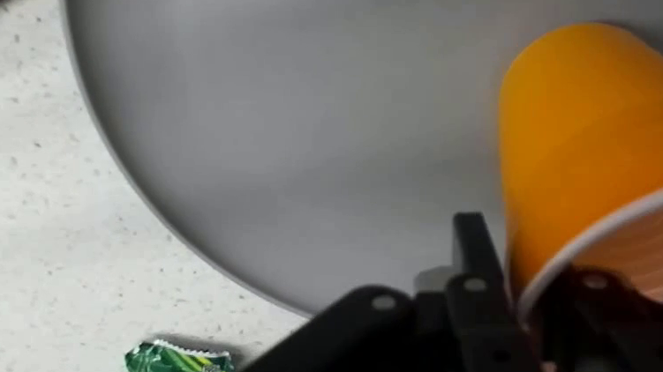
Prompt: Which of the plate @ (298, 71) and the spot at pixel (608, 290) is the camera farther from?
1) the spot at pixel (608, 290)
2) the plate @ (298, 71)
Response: 2

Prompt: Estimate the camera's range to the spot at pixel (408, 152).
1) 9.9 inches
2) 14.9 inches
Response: 1

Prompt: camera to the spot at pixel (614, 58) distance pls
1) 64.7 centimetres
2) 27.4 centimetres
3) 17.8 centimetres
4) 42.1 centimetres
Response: 3

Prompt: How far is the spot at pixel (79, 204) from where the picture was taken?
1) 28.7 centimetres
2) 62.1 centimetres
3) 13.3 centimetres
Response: 1

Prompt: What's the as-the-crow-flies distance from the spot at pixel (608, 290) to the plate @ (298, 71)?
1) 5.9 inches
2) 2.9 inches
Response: 1

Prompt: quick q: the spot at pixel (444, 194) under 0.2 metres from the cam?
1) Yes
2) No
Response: 2

